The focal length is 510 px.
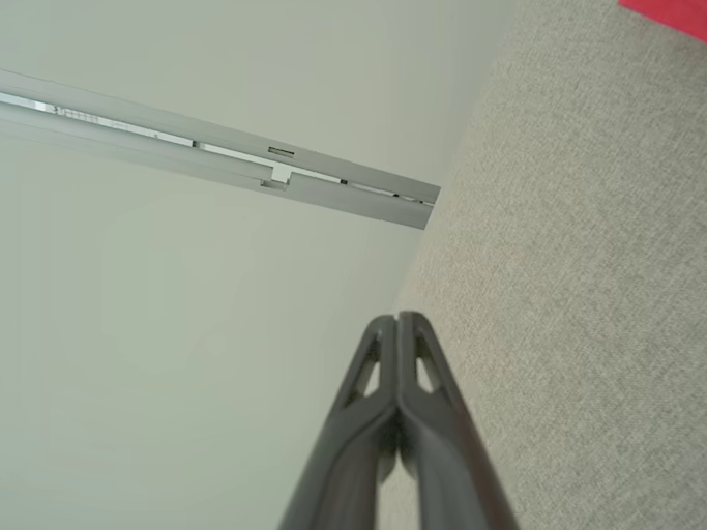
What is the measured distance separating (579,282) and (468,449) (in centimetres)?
15.9

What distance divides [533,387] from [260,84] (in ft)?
1.856

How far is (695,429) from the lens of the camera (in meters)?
0.144

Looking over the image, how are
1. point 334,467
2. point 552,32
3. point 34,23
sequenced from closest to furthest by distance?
point 334,467 < point 552,32 < point 34,23

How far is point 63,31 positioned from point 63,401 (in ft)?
1.862

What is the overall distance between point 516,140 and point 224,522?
1056 millimetres

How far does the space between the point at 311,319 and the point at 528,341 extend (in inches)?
25.10

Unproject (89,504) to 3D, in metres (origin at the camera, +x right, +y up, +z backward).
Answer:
(-0.501, -0.458, -0.977)

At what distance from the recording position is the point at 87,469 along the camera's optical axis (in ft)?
3.052

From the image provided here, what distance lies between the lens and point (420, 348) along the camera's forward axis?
96 mm

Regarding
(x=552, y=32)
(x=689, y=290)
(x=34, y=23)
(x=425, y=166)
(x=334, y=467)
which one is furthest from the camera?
(x=425, y=166)

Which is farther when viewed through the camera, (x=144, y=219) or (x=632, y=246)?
(x=144, y=219)

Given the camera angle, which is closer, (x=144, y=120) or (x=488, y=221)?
(x=488, y=221)

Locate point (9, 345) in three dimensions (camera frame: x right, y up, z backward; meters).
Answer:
(-0.515, -0.121, -0.787)

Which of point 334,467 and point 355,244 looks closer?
point 334,467

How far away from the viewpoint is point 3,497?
940 millimetres

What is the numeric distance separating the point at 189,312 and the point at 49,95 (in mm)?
344

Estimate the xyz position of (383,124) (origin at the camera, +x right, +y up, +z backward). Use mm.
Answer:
(44, 192, -715)

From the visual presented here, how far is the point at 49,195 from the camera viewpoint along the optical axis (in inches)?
27.08

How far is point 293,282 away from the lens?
80.9 cm

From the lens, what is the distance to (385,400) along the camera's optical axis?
0.080 m

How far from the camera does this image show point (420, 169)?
0.757 meters

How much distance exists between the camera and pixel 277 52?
651 mm
